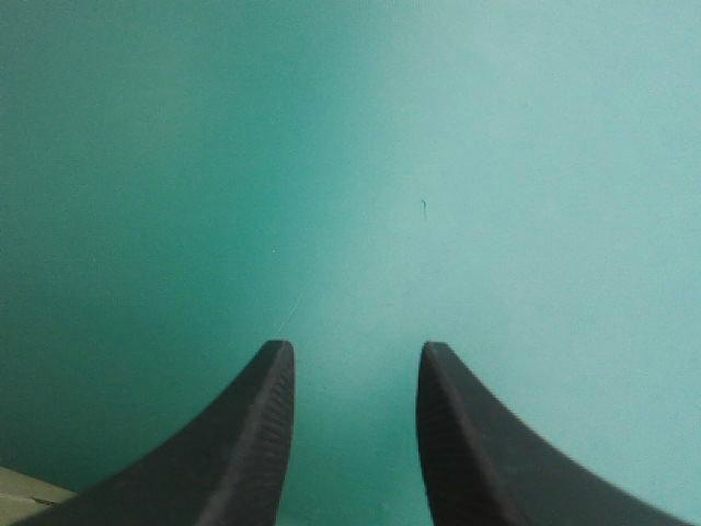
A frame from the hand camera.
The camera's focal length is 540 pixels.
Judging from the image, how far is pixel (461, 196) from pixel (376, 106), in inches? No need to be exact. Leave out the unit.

3

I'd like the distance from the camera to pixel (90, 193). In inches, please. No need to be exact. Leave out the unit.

14

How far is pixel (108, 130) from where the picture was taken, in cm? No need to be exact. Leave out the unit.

37

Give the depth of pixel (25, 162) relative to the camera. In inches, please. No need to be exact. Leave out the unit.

15

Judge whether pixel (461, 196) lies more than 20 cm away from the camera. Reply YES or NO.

YES

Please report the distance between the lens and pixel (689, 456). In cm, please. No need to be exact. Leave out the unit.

28

